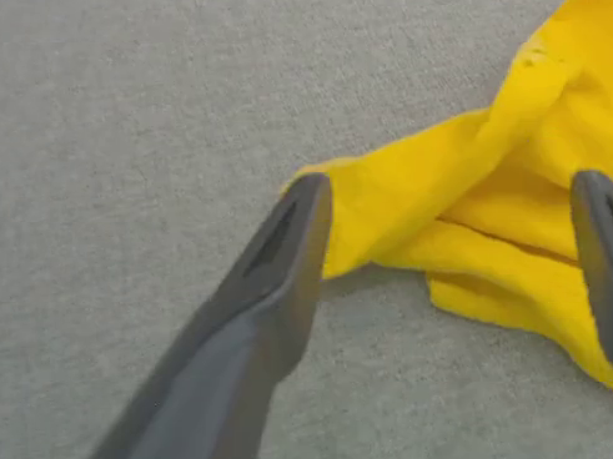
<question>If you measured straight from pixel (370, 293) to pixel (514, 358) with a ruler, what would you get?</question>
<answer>44mm</answer>
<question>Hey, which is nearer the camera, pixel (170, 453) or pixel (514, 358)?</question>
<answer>Pixel (170, 453)</answer>
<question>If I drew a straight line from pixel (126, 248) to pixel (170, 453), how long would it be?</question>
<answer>129mm</answer>
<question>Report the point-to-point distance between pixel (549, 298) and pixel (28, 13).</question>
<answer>230mm</answer>
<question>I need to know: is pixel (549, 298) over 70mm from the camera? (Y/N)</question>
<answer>Y</answer>
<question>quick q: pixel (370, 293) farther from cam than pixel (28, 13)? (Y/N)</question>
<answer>N</answer>
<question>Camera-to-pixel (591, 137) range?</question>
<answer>160mm</answer>
